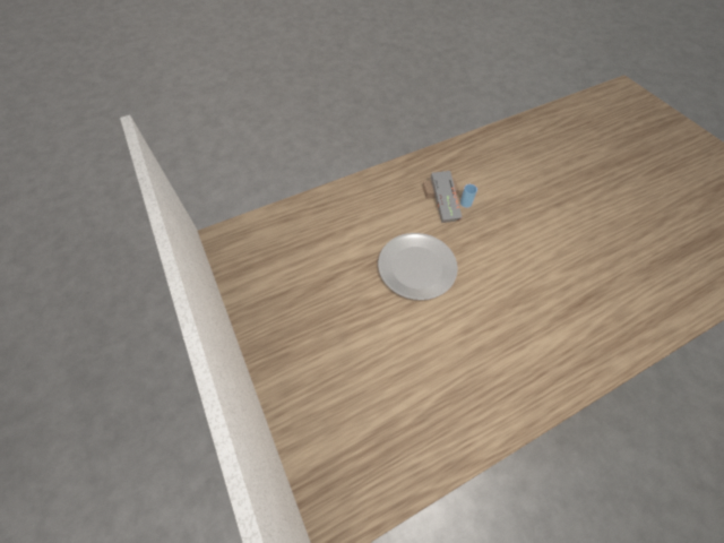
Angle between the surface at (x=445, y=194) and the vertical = 76 degrees
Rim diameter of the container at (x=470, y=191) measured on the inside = 36 mm
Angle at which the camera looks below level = 58 degrees
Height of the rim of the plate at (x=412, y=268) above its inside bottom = 13 mm
